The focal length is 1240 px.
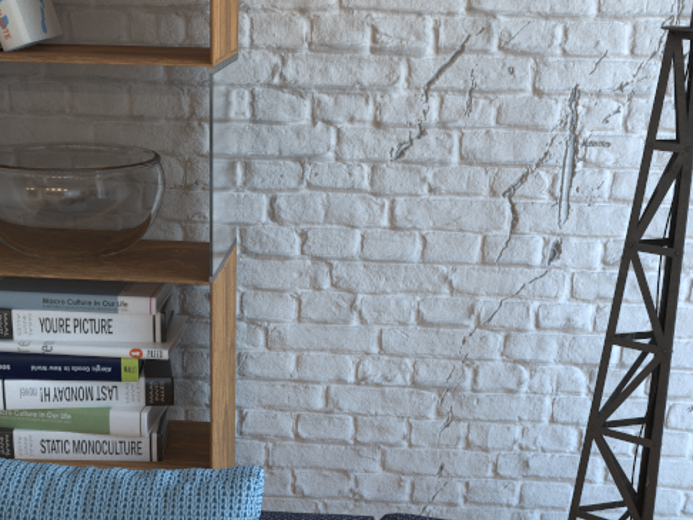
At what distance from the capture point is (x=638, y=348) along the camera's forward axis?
2.47m

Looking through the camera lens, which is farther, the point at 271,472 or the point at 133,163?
the point at 271,472

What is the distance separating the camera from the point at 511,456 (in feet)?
9.65

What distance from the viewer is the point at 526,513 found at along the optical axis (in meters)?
2.97

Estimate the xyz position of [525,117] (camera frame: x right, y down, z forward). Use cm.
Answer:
(38, -29, 277)

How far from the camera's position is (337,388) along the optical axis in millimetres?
2923

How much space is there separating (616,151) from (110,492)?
1443mm

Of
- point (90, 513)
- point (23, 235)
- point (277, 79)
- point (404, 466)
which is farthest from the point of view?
point (404, 466)

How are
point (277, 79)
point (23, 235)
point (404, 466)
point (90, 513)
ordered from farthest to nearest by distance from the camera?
point (404, 466) → point (277, 79) → point (23, 235) → point (90, 513)

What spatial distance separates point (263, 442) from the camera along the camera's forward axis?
2.96 meters

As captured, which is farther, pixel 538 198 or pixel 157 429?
pixel 538 198

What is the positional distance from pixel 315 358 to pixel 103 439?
559mm

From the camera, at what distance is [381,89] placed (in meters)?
2.77

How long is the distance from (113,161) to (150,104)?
0.15 meters

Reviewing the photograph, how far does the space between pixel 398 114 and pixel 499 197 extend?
283mm

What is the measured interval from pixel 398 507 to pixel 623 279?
85cm

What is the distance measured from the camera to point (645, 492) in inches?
104

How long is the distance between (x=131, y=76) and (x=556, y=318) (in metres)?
1.08

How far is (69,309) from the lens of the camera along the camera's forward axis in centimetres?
256

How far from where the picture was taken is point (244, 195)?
9.30ft

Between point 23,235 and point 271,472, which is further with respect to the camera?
point 271,472

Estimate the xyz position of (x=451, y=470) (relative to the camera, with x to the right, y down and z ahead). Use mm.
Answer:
(252, 499, 2956)

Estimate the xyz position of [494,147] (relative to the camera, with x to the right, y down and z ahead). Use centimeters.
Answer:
(31, -23, 279)
